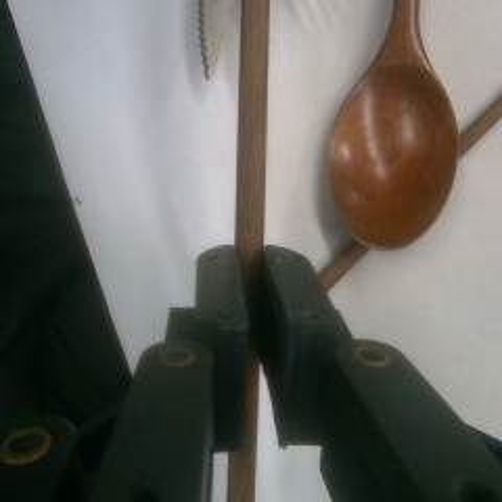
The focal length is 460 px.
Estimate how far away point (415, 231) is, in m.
0.145
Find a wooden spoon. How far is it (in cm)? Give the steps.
Location: (396, 130)
Edge pixels: (335, 124), (454, 124)
Size in pixels = 454 - 335 = 119 px
Real size: about 3.8 cm
Distance from the camera = focal length * real size / size in pixels = 460 * 3.8 / 119 = 14.7 cm
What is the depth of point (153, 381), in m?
0.064
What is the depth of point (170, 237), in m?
0.166
